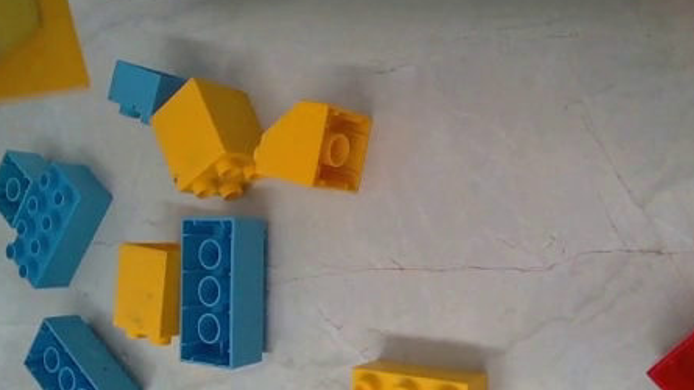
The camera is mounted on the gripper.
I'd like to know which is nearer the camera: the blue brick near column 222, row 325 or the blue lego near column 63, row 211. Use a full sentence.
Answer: Of the blue brick near column 222, row 325 and the blue lego near column 63, row 211, the one in front from the camera's view is the blue brick.
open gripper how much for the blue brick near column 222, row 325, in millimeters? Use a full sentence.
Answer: A gripper closing on the blue brick near column 222, row 325 needs an opening of about 37 millimeters.
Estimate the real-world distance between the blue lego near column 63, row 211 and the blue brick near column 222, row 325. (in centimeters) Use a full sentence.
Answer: The segment joining the blue lego near column 63, row 211 and the blue brick near column 222, row 325 has a length of 12.6 centimeters.
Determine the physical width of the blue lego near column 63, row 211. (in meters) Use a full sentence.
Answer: From the image, the width of the blue lego near column 63, row 211 is estimated at 0.041 meters.
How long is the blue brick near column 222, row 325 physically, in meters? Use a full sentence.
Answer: Measured end to end, the blue brick near column 222, row 325 is approximately 0.063 meters.
